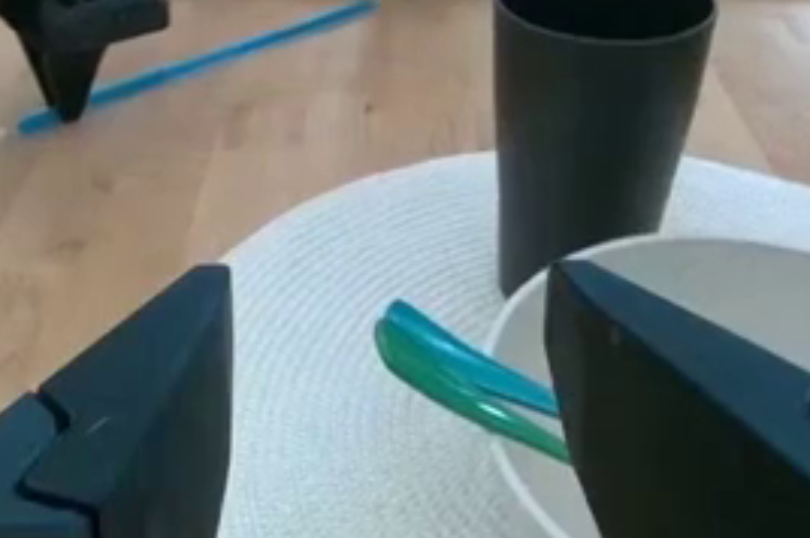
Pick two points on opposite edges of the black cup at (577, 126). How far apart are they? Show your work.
Physical span: about 6.5 cm
Opposite edges: (497, 126), (687, 126)
Span in the image = 687 - 497 = 190 px
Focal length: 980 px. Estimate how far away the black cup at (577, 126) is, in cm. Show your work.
Depth = focal length * physical span / span in the image = 980 * 6.5 / 190 = 33.5 cm
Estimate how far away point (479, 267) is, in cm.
42.5
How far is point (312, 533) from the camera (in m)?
0.312
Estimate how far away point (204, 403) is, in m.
0.086
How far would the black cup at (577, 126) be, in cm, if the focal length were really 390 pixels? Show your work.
Depth = focal length * physical span / span in the image = 390 * 6.5 / 190 = 13.3 cm
